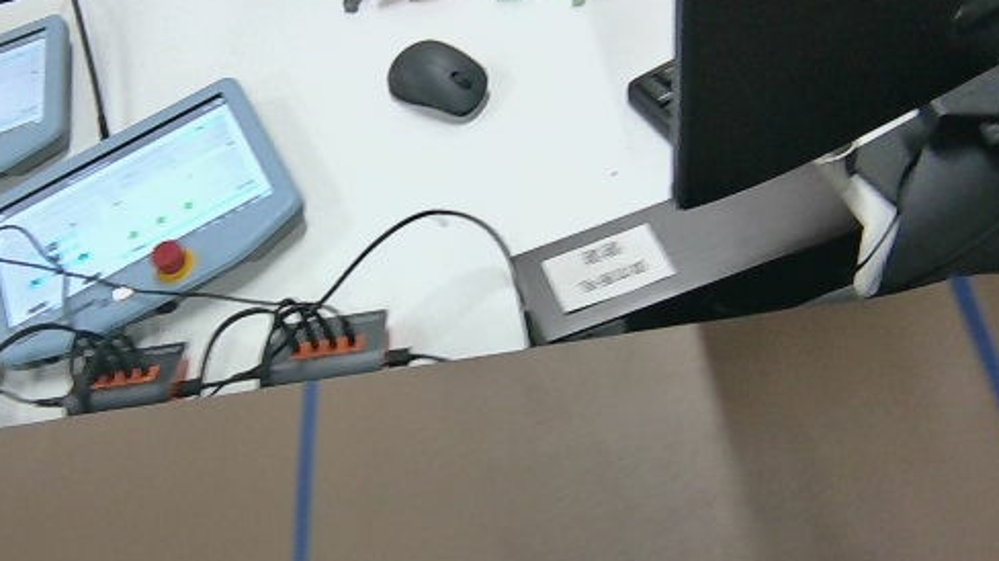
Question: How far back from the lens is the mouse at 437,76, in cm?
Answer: 87.5 cm

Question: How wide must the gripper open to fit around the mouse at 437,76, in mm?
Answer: 61 mm

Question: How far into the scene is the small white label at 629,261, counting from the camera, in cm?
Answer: 65.6 cm

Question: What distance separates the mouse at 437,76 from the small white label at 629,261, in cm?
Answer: 30.9 cm

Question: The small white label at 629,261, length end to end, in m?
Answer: 0.081 m

